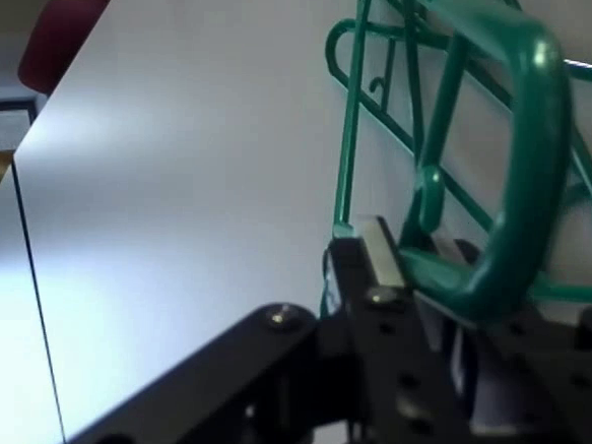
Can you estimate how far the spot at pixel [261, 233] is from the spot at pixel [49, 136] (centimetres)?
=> 69.3
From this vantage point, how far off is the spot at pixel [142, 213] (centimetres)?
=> 87.3
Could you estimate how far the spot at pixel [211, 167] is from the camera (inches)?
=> 27.6
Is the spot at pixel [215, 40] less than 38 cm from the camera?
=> no
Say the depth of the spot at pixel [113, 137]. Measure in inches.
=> 36.2
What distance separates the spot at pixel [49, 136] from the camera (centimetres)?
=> 118.2
